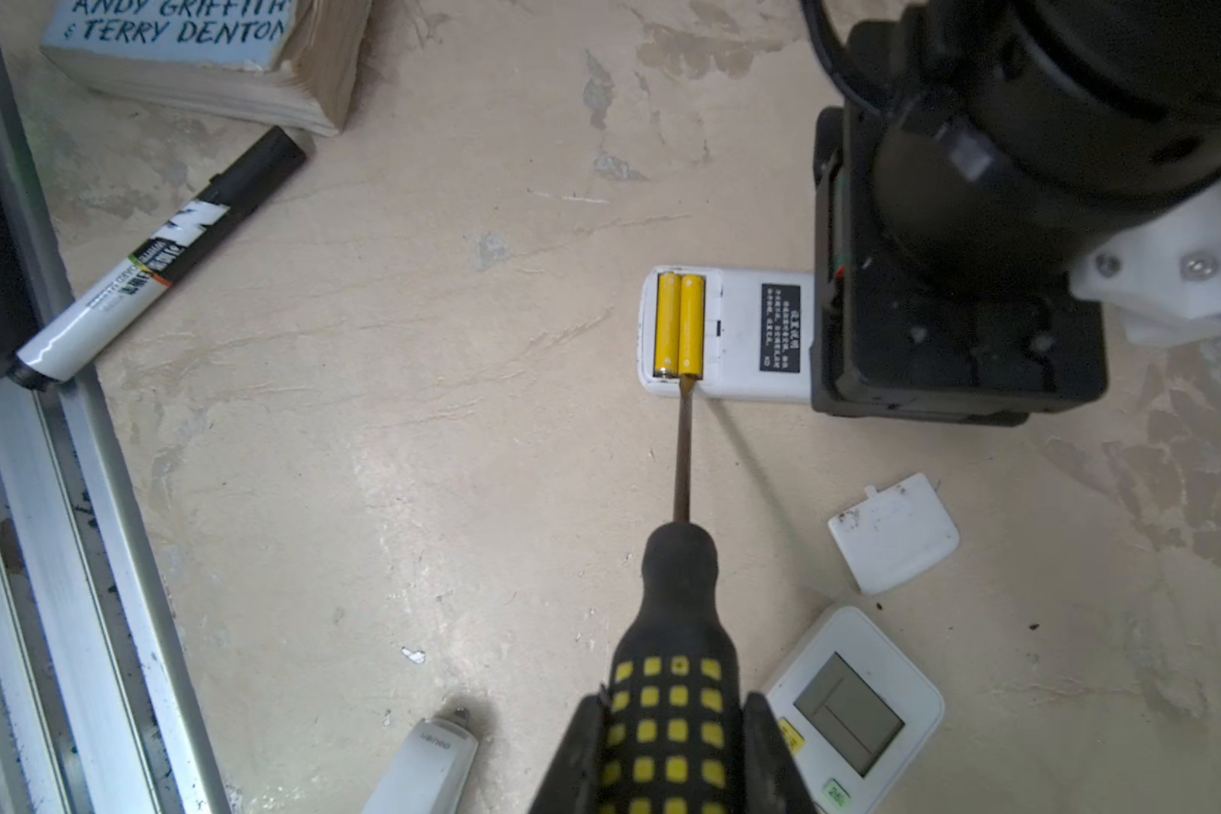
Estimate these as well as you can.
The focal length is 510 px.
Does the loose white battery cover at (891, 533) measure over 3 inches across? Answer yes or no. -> no
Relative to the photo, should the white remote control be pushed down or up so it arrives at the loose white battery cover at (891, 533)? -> down
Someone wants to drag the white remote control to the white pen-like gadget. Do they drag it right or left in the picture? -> left
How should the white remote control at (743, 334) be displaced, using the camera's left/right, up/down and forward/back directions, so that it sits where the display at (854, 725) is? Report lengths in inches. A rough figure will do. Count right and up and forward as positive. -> 2, -6, -1
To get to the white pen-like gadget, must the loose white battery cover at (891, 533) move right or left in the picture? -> left
